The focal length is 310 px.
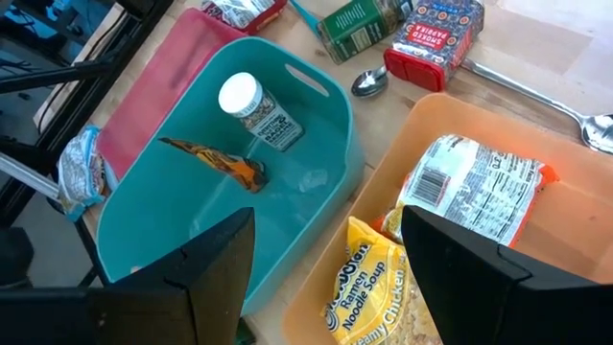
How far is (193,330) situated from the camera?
60 millimetres

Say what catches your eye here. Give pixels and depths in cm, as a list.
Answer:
- spice jar [256, 108]: 30.8 cm

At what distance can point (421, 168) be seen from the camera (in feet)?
0.910

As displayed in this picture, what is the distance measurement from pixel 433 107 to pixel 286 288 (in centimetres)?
24.0

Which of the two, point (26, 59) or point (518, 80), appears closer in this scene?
point (518, 80)

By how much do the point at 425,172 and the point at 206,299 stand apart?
0.804 ft

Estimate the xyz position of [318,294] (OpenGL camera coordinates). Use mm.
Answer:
(12, -114, -291)

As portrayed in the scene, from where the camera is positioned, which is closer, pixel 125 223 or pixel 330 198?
pixel 330 198

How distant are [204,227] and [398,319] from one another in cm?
26.2

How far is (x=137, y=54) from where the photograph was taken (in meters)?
0.601

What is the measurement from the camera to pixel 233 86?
30.9 cm

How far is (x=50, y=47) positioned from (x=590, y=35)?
3213mm

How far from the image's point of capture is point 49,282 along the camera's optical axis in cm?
191.9

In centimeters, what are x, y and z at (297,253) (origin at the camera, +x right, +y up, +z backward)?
(-0.8, -7.9, -30.4)

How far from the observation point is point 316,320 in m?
0.294

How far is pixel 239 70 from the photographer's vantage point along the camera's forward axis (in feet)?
1.095

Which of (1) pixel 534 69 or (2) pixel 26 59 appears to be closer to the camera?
(1) pixel 534 69

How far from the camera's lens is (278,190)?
1.255 feet
